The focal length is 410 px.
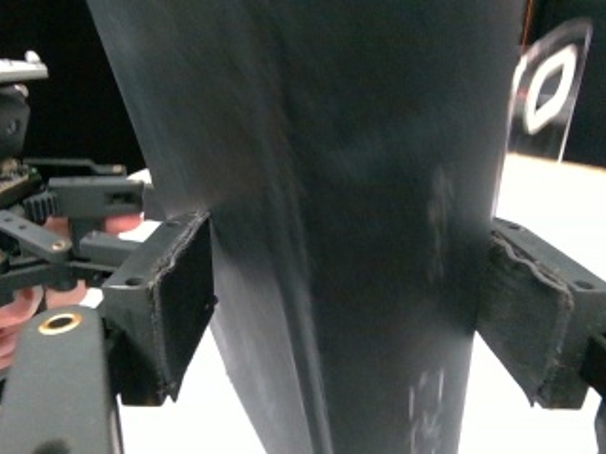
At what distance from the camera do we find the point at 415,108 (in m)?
0.068

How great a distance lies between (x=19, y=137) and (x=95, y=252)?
0.279 feet

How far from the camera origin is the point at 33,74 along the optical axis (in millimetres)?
192

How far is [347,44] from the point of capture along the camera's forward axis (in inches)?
2.37

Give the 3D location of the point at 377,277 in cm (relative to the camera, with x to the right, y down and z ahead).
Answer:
(1.5, 1.0, 8.1)

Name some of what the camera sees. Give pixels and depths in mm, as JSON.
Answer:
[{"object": "dark cover", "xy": [339, 235], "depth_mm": 75}]

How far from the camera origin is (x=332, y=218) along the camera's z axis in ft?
0.238

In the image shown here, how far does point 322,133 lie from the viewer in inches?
2.57

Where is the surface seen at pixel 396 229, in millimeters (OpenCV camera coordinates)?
(18, 1, 78)

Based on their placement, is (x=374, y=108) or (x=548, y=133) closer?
(x=374, y=108)

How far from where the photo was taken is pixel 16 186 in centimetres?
19.5

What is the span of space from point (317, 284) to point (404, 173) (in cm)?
2.6

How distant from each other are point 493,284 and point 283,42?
0.065 m

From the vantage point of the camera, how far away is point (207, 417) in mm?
227

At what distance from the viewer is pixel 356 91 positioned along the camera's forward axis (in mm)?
64

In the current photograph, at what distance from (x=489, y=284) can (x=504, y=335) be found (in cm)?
1.1

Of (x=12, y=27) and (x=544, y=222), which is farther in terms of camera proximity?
(x=12, y=27)

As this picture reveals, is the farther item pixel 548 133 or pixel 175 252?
pixel 548 133
